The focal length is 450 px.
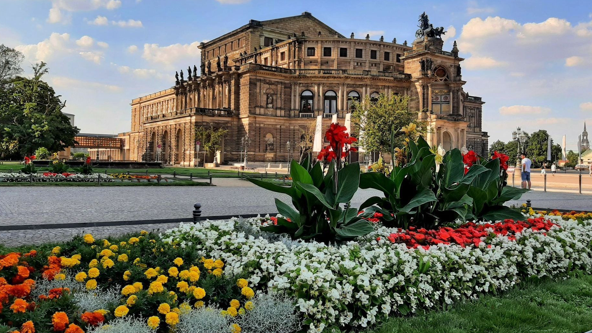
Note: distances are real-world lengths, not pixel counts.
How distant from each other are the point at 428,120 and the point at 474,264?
60.0 metres

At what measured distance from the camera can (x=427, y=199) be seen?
6595mm

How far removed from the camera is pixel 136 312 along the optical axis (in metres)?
3.79

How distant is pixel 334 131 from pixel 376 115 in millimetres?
39439

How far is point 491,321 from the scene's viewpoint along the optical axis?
173 inches

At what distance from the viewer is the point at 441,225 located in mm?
7467

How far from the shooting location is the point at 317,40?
65219mm

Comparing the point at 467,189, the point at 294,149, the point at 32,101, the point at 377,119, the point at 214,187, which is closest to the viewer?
the point at 467,189

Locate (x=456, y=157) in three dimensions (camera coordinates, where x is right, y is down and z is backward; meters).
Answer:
(2.73, -0.15, -7.72)

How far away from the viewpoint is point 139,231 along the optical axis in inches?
357

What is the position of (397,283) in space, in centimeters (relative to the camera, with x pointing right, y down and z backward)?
(106, 122, -473)

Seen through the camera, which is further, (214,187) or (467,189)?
(214,187)

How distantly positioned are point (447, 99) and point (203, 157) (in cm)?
3576

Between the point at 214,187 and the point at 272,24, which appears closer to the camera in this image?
the point at 214,187

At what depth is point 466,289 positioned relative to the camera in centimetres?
523

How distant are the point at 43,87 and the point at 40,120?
9.21 meters

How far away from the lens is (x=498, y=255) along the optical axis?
18.6 feet

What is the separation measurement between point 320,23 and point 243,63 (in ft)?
57.4

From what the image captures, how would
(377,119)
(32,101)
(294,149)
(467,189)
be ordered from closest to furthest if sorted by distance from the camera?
(467,189) < (377,119) < (32,101) < (294,149)

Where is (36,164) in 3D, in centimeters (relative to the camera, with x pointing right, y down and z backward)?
(-2065, -17, -3600)

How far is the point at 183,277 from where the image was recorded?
14.5 ft

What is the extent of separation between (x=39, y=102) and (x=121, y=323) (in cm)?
5910

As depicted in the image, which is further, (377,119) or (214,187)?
(377,119)
